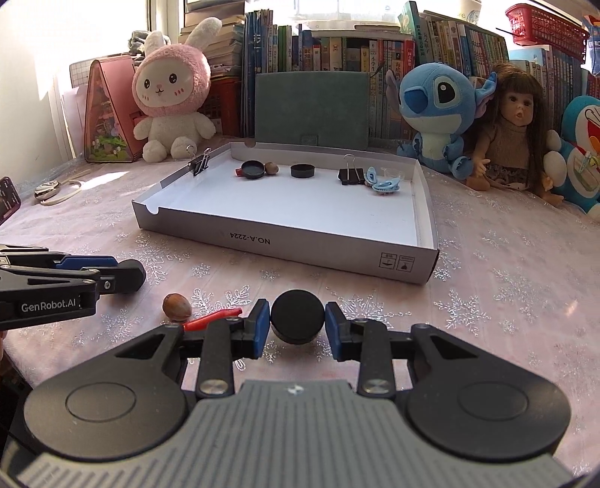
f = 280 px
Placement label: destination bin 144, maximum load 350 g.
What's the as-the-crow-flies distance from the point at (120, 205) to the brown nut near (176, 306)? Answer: Around 0.247 metres.
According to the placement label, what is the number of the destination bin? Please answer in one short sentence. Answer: The destination bin is number 144.
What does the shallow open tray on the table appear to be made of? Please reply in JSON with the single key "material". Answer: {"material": "cardboard"}
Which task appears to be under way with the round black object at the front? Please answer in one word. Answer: Grasping
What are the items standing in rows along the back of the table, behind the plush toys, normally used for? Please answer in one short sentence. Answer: They are books, which are normally used for reading.
